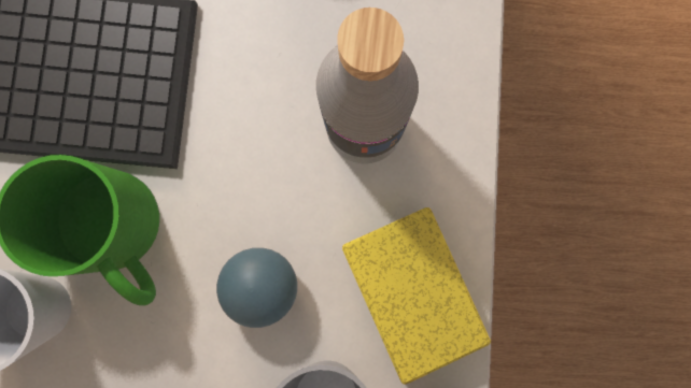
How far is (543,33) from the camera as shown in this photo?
1.444 metres

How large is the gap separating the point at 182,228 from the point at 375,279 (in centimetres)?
15.3

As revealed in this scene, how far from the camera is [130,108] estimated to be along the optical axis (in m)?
0.527

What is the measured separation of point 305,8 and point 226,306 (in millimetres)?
237

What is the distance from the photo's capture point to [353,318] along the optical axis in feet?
1.741

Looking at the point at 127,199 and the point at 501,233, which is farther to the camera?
the point at 501,233

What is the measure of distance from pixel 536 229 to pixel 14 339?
109.5 cm

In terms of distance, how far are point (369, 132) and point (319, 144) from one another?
0.485 ft

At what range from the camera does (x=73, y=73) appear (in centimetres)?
53.0

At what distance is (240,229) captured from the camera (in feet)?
1.761

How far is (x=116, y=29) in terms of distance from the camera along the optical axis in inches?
20.94

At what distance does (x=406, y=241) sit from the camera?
0.501 metres

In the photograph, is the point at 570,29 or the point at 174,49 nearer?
the point at 174,49

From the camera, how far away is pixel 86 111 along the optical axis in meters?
0.528

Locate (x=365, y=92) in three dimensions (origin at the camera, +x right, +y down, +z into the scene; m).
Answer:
(0.010, -0.051, 0.351)

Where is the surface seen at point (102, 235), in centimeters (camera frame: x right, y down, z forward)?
(-17.9, 3.1, 53.4)
